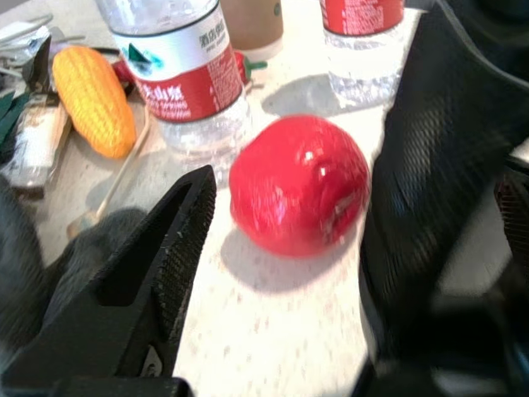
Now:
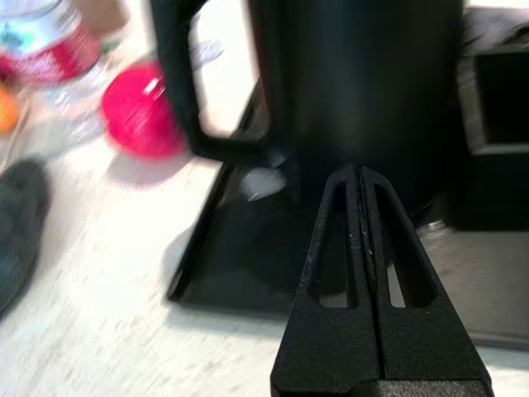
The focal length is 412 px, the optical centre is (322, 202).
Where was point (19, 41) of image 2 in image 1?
[147, 62]
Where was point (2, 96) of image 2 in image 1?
[121, 114]
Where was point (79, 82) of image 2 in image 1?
[212, 119]
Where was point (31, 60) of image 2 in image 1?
[159, 85]
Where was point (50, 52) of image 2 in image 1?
[184, 79]
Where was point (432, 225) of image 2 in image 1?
out of view
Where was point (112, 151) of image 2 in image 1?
[234, 223]
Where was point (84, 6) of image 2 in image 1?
[237, 13]
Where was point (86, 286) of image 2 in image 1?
out of view
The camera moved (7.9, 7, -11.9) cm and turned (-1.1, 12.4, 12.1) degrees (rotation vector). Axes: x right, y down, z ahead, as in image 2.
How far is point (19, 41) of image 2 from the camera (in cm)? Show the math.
Match in image 1: (147, 62)
Lens distortion: small
Corrected for the turn = (147, 62) rotated by (1.1, -12.4, -12.1) degrees = (-4, 89)
Parallax in y = 89 - 41 = 48 px
Pixels from centre = 89 - 202 = -113 px
Depth = (focal length · move down - pixels from centre · move ahead) / parallax = (412 · 7 - (-113) · (-11.9)) / 48 = (2884 - 1344.7) / 48 = 1539.3 / 48 = 32.1 cm
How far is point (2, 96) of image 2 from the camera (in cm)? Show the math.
Match in image 1: (121, 114)
Lens distortion: small
Corrected for the turn = (121, 114) rotated by (1.1, -12.4, -12.1) degrees = (-23, 153)
Parallax in y = 153 - 96 = 57 px
Pixels from centre = 153 - 202 = -49 px
Depth = (focal length · move down - pixels from centre · move ahead) / parallax = (412 · 7 - (-49) · (-11.9)) / 57 = (2884 - 583.1) / 57 = 2300.9 / 57 = 40.4 cm
